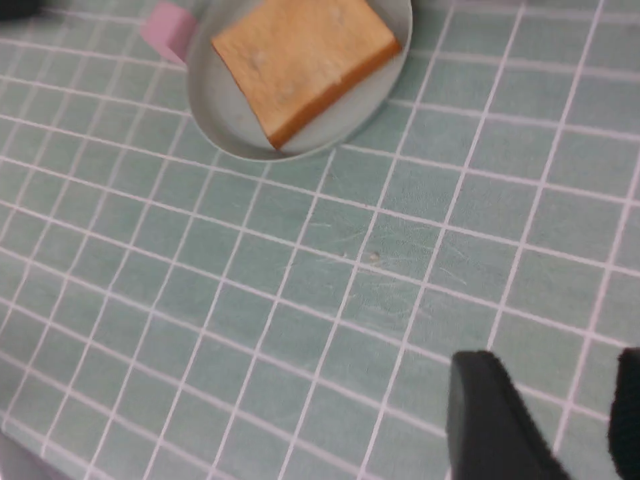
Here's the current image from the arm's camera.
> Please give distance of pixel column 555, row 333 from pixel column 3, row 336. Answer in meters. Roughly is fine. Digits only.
0.45
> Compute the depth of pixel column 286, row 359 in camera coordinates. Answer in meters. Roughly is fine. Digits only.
0.41
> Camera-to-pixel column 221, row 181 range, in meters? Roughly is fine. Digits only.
0.49
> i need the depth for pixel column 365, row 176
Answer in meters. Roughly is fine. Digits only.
0.43
